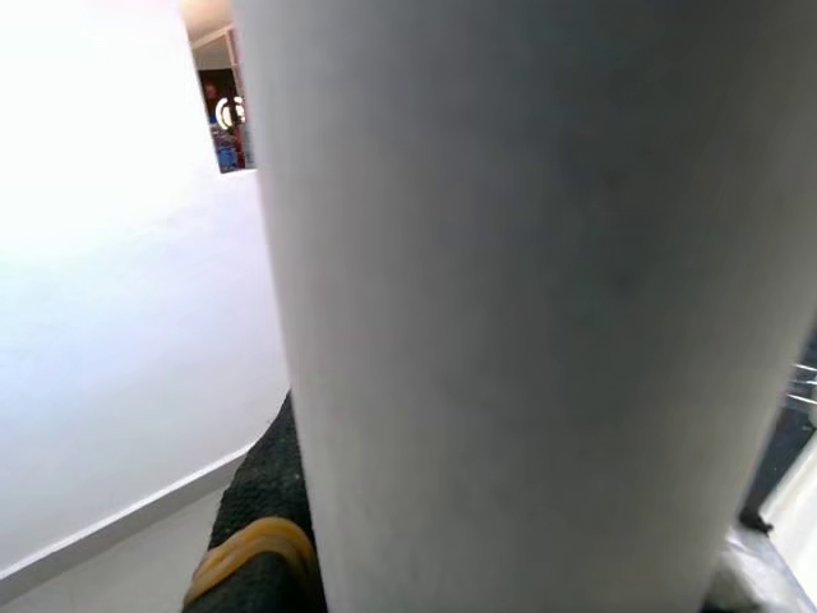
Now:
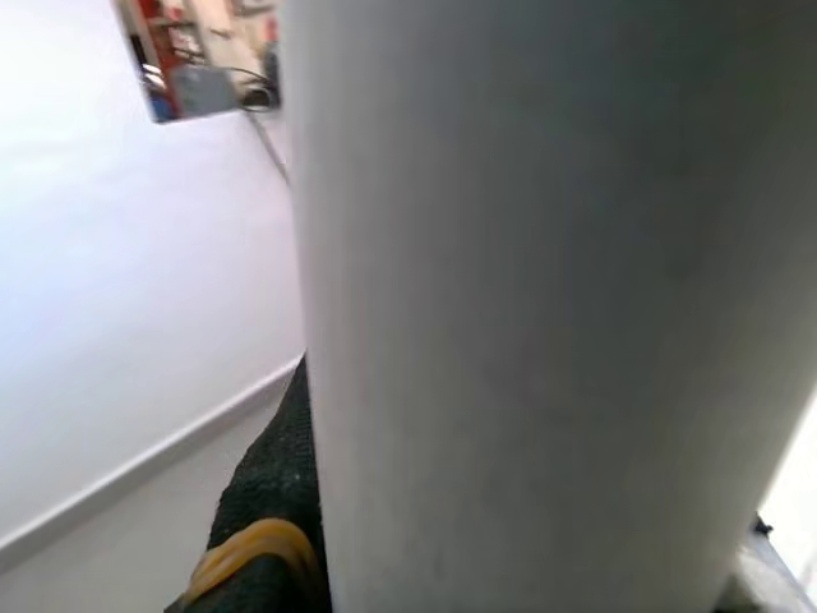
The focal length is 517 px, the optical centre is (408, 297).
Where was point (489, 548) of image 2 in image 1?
out of view
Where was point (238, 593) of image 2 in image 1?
on the gripper
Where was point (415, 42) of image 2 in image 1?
out of view
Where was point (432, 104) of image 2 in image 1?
out of view
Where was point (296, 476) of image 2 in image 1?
on the gripper
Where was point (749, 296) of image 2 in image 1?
out of view
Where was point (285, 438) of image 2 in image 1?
on the gripper
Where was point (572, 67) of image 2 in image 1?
out of view
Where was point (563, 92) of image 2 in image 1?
out of view
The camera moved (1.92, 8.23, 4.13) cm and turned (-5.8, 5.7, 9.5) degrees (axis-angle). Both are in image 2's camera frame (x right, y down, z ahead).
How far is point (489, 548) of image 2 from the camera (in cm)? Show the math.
In image 1: out of view, so can't triangulate
Estimated depth ≈ 5.7 cm
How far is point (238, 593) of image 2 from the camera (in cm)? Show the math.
In image 1: it moves with the camera, so can't triangulate
Estimated depth ≈ 5.7 cm
